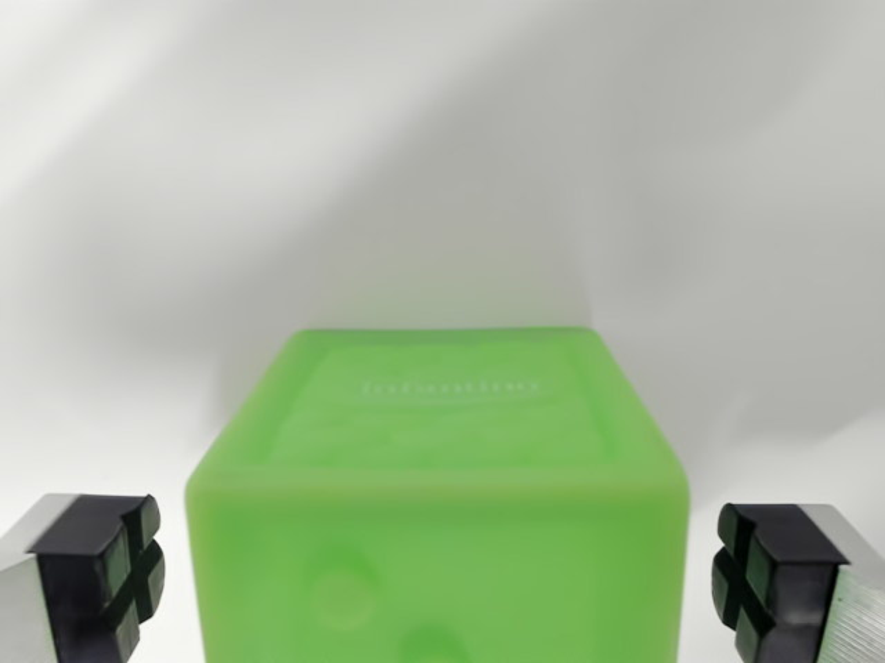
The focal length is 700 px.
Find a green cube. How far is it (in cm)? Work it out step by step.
Location: (416, 496)
Edge pixels: (188, 495), (686, 495)
Apparent span = 686 - 188 = 498 px
Actual span ~ 5.2 cm
Distance = focal length * actual span / apparent span = 700 * 5.2 / 498 = 7.3 cm
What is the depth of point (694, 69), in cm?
11.0
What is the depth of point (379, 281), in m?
0.120
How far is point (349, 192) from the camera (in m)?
0.116
